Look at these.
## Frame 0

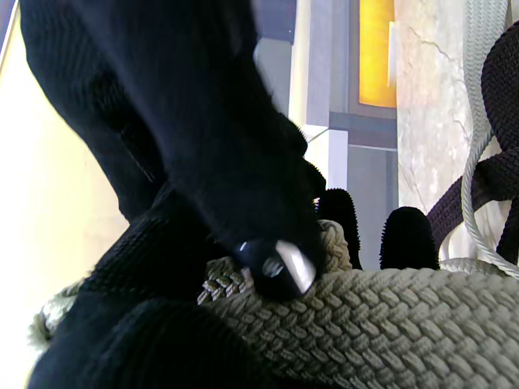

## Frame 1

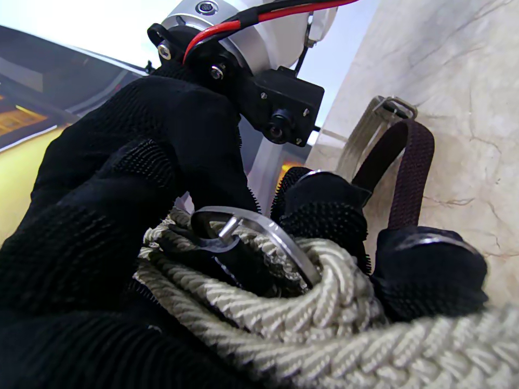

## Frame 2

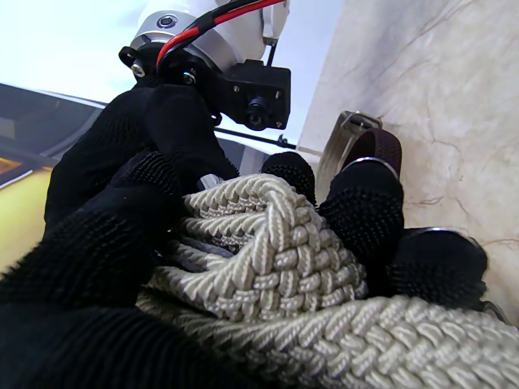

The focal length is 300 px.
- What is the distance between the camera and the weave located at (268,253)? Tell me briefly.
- 73 mm, roughly.
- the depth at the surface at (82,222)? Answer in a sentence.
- Its depth is about 69 mm.
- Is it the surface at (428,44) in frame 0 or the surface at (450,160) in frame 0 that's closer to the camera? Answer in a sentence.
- The surface at (450,160) in frame 0 is in front.
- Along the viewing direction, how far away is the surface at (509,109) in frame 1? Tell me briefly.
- Approximately 207 mm.
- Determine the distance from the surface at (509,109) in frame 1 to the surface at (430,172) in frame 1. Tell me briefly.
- 79 mm or so.
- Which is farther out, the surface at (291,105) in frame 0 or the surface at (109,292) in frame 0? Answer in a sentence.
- The farther one is the surface at (291,105) in frame 0.
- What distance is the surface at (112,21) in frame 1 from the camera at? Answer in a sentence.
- It's roughly 978 mm from the lens.
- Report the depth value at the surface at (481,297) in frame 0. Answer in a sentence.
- I'd estimate 59 mm.
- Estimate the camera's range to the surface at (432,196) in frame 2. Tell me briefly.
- Approximately 238 mm.
